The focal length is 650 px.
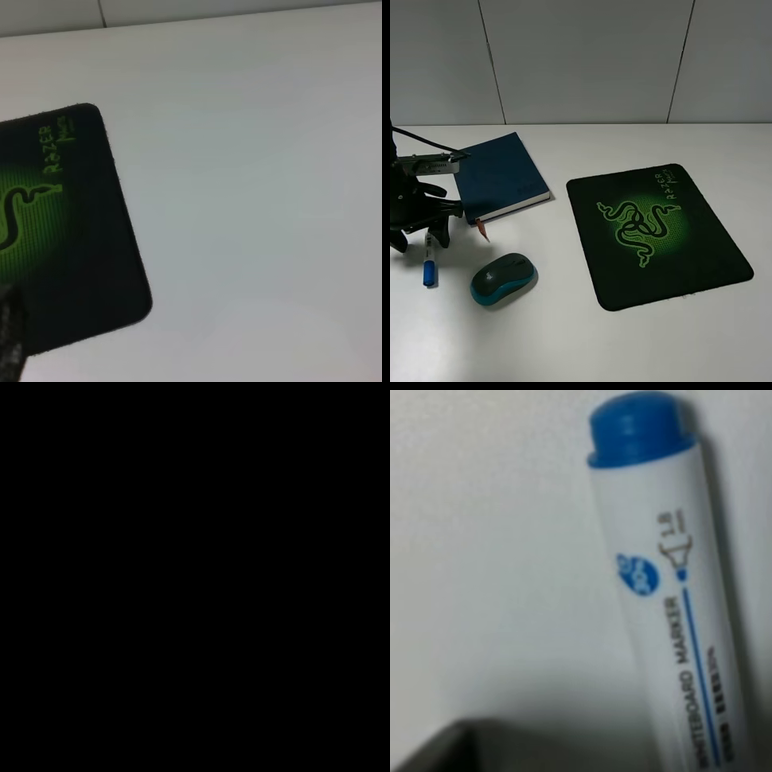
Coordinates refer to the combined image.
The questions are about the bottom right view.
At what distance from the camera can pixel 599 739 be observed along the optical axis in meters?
0.12

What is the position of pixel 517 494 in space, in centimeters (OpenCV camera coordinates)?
(-1.0, -1.3, 10.2)

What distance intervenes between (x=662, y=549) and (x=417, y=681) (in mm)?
53

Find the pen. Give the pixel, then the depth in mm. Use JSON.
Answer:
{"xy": [686, 638], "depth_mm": 92}

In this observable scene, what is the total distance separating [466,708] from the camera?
0.12 metres

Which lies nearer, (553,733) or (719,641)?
(719,641)

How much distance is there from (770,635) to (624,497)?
3.9 cm

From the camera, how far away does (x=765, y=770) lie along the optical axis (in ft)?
0.38

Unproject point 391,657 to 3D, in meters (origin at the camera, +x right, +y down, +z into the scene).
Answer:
(-0.032, 0.013, 0.114)

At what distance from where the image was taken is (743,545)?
0.334ft

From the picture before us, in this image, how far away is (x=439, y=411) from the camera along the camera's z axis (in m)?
0.10

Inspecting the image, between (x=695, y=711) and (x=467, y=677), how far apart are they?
0.134 feet

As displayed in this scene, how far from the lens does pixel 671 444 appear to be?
0.276 ft

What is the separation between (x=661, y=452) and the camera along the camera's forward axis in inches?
3.28

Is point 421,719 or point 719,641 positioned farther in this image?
point 421,719

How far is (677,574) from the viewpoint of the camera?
88 millimetres

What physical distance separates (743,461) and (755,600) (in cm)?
2.3
